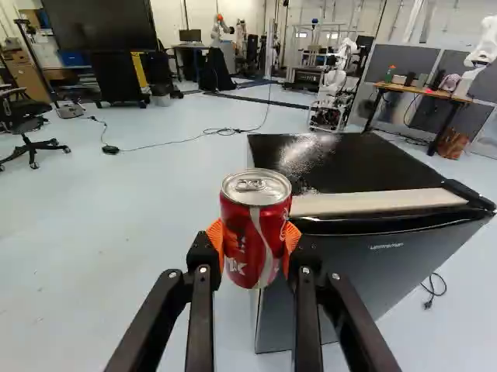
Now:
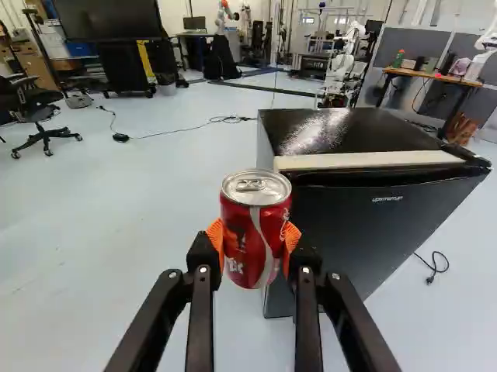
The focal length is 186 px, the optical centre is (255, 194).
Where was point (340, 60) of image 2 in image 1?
[332, 75]
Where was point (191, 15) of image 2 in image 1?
[187, 28]
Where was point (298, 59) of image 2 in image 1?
[292, 72]
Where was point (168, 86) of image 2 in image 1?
[163, 97]
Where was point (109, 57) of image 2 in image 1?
[102, 68]
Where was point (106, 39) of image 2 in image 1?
[100, 50]
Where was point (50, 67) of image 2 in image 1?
[42, 76]
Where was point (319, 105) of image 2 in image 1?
[312, 118]
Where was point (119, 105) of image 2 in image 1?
[112, 116]
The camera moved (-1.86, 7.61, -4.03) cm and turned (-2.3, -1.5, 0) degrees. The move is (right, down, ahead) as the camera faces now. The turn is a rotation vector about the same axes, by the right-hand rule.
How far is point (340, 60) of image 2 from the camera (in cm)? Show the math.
In image 1: (332, 75)
Lens distortion: small
Without the rotation = (332, 75) rotated by (2.3, 1.5, 0) degrees = (340, 63)
Shift in y = 63 − 60 = 3 px, too small to triangulate
Depth by eye ≈ 245.5 cm
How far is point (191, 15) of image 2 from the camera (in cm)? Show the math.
In image 1: (187, 28)
Lens distortion: too large to triangulate
Depth by eye ≈ 557.4 cm
